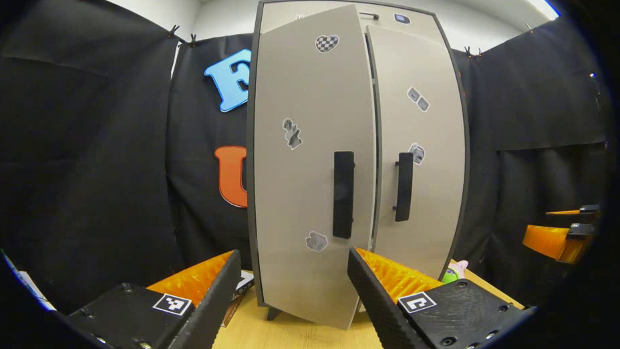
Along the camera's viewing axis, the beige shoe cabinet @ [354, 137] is 314 millimetres out.
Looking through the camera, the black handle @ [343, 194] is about 330 millimetres away.
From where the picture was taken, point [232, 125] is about 890 millimetres away.
